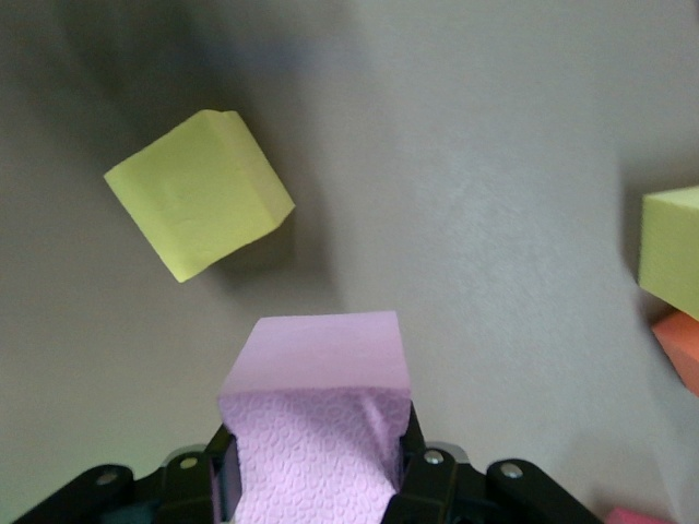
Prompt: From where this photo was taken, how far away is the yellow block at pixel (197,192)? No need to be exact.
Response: 19 cm.

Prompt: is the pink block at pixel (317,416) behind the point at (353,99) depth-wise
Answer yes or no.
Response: No.

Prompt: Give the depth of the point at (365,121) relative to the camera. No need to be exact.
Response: 24 cm.

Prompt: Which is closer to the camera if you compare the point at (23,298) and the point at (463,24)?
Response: The point at (463,24).

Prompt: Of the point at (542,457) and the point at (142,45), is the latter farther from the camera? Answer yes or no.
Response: No.

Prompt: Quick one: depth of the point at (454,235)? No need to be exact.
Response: 26 cm.

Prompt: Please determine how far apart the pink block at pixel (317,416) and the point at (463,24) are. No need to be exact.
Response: 21 cm.

